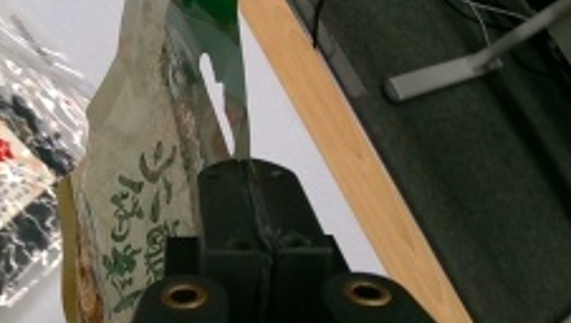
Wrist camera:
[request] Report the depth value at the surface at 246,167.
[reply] Approximately 11.3 cm.
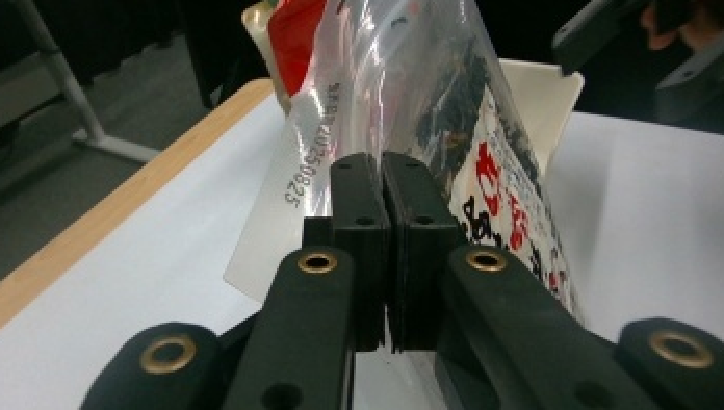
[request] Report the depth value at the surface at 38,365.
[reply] Approximately 31.8 cm.
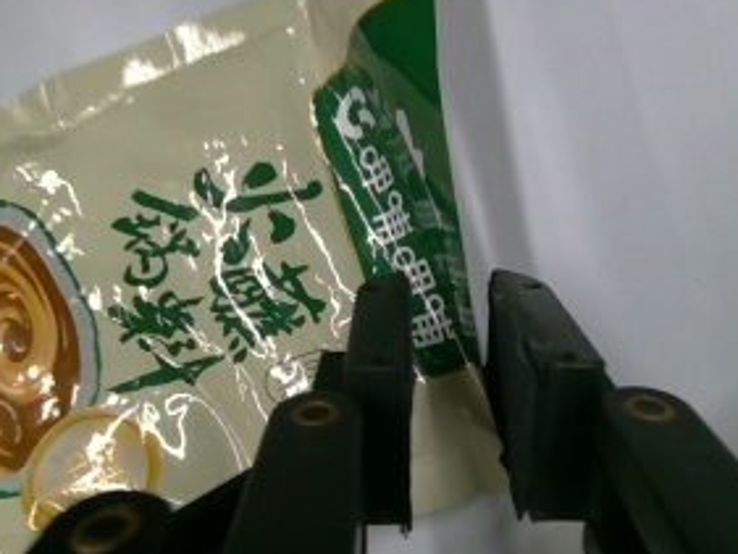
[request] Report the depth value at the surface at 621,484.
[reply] Approximately 6.1 cm.
